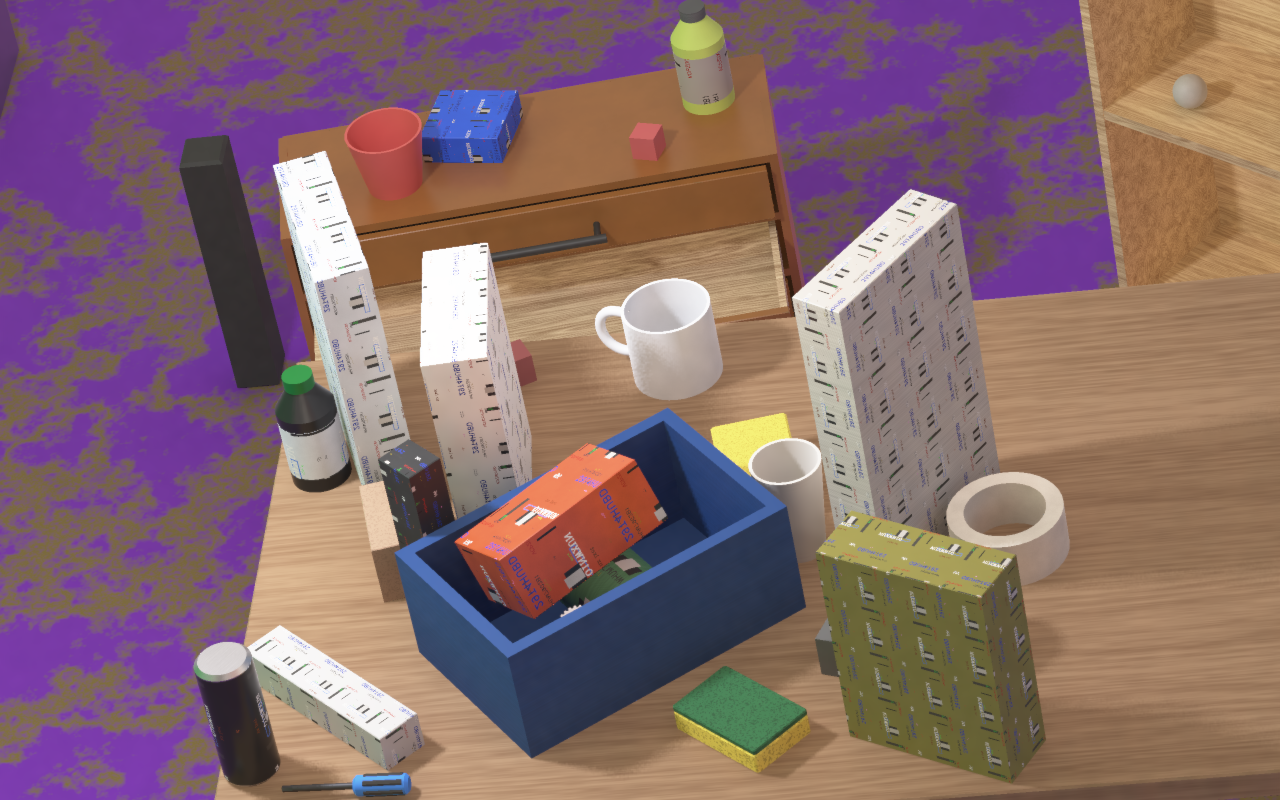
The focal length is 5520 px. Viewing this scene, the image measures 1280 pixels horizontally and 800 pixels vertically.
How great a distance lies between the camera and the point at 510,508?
16.441ft

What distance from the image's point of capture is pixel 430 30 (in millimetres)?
7350

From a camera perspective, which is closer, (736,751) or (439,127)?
(736,751)

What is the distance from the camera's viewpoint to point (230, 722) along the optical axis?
194.11 inches

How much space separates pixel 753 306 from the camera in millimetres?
6317

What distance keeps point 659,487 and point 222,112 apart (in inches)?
88.75

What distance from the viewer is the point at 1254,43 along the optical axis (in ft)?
19.814

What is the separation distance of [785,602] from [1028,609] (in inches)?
8.74

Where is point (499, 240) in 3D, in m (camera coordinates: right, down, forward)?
(-0.160, -0.182, 6.304)

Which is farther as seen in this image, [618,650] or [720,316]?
[720,316]

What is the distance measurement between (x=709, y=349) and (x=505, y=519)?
1.325 feet

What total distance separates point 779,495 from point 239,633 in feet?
4.929

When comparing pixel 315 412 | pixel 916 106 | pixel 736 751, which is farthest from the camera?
pixel 916 106

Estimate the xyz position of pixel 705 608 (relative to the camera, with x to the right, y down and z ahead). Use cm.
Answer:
(5.9, 18.8, 498.2)

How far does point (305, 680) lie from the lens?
5.026 m

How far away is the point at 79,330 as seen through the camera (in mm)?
6942

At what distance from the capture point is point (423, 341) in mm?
5072
